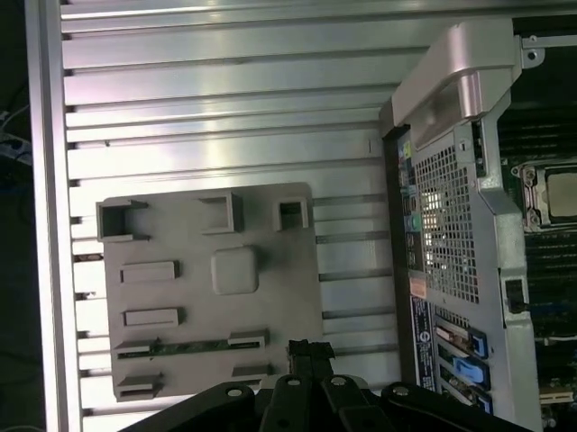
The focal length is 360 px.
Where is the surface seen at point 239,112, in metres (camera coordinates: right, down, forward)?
(-0.051, -0.116, 0.380)

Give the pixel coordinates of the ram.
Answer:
[184,346]

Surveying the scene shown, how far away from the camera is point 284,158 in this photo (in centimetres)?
37.9

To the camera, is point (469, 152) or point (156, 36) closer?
point (469, 152)

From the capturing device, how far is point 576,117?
36.5cm

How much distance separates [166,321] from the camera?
0.352m

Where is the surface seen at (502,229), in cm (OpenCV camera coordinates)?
(12.7, 0.5, 20.8)

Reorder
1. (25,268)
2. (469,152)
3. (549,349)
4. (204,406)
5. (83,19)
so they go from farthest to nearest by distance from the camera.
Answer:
1. (25,268)
2. (83,19)
3. (549,349)
4. (469,152)
5. (204,406)

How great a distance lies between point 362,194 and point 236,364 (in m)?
0.218

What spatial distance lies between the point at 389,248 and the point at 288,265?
0.107 m

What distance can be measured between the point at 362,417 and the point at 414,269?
0.905 ft

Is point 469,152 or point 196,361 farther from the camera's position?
point 196,361

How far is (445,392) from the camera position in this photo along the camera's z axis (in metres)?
0.339

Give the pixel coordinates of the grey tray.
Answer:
[270, 270]

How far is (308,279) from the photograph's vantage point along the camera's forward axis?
36.9 centimetres

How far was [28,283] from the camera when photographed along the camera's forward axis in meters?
1.166

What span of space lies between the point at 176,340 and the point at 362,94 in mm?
325

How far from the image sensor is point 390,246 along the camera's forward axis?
375 millimetres

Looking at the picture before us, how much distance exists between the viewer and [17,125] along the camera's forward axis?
1189 mm
